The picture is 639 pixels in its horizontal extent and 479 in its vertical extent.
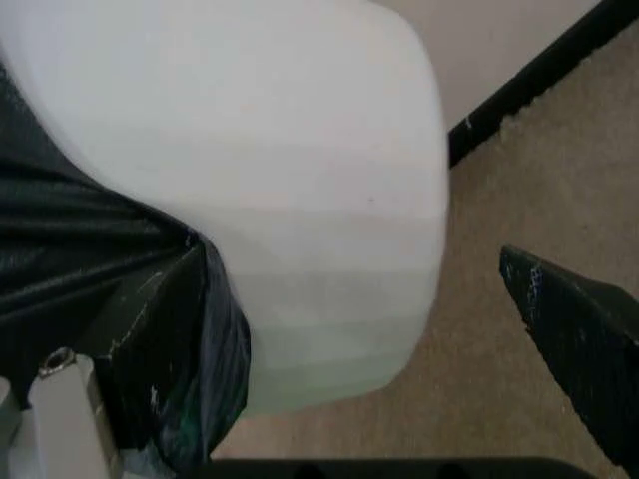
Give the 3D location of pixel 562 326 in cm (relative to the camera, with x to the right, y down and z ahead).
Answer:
(6.8, 1.8, 8.8)

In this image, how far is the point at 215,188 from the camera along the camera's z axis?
0.12 metres

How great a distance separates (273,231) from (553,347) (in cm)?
9.9

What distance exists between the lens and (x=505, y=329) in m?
0.44

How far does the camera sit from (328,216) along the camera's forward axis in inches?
5.43

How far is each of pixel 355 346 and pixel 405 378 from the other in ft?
1.31

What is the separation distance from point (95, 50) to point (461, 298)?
50.8 centimetres

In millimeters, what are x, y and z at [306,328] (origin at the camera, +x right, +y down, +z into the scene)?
(-4, 30, 146)

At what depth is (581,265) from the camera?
409 millimetres

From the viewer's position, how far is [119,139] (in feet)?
0.38

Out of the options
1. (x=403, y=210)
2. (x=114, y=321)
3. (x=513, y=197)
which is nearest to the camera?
(x=114, y=321)

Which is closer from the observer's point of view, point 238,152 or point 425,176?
point 238,152

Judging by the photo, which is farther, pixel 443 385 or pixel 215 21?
pixel 443 385

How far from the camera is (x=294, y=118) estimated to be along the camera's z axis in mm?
134

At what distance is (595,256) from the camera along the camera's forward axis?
0.40 meters

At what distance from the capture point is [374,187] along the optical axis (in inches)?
5.64

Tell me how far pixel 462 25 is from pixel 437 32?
0.04 m
